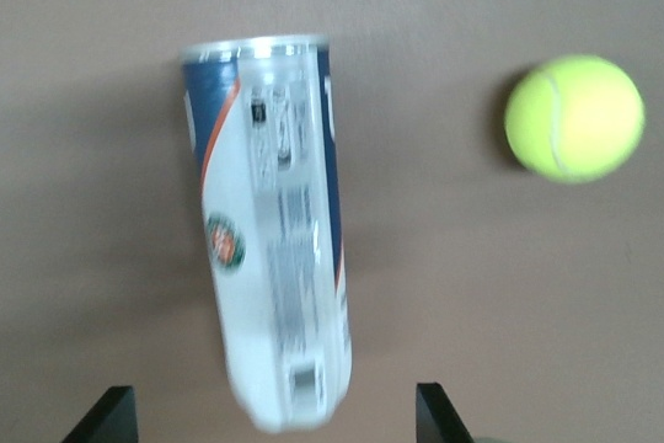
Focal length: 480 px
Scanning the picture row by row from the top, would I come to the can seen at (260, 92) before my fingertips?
Yes.

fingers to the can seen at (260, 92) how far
12.5 centimeters.

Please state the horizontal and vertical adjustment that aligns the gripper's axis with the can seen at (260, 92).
Left by 1.0 centimeters, up by 10.9 centimeters.

